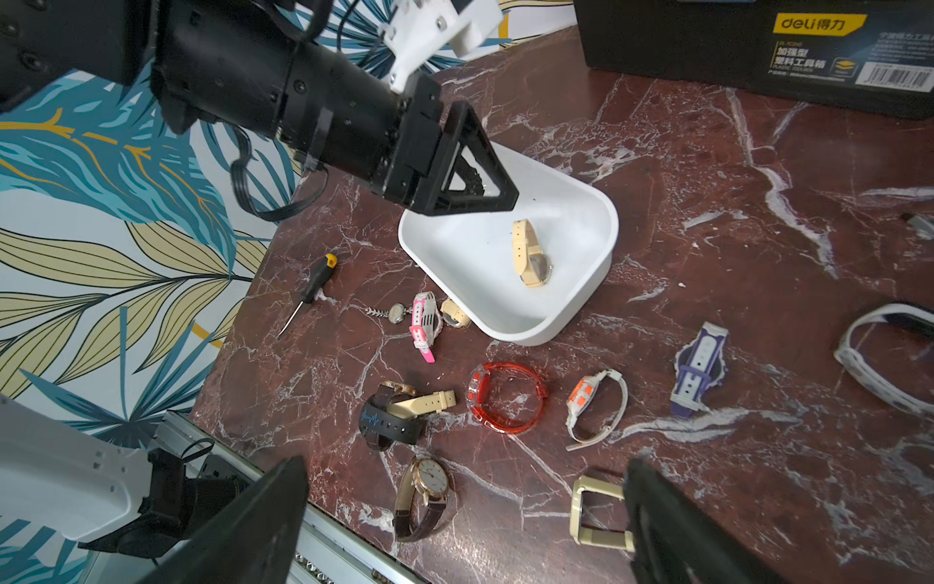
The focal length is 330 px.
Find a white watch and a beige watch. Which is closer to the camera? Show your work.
White watch: at (582, 396), depth ~ 27.8 cm
Beige watch: at (530, 260), depth ~ 34.1 cm
Comparison: 27.8 < 34.1
Closer to the camera: white watch
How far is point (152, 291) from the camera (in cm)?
60.7
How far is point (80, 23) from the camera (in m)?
0.119
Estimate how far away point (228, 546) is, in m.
0.067
